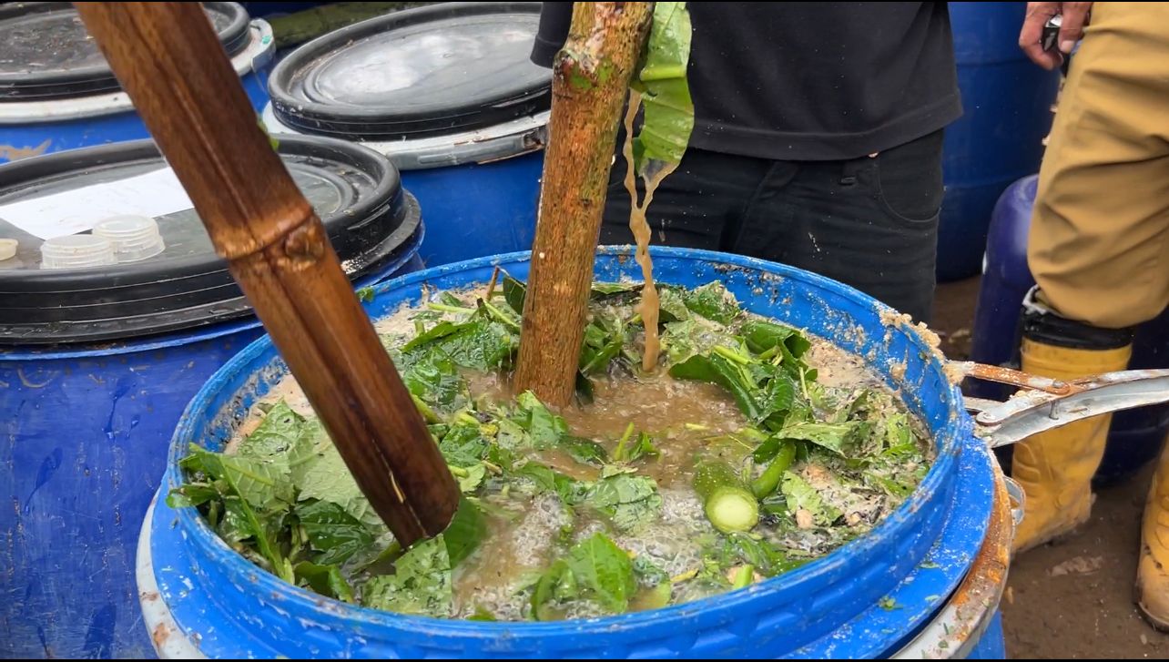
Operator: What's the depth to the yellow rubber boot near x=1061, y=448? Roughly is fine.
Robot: 197 centimeters
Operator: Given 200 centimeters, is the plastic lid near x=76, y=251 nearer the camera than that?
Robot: yes
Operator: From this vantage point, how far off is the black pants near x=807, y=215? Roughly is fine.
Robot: 156 centimeters
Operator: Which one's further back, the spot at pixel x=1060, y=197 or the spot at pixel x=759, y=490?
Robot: the spot at pixel x=1060, y=197
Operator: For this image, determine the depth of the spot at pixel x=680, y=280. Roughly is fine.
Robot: 147 centimeters
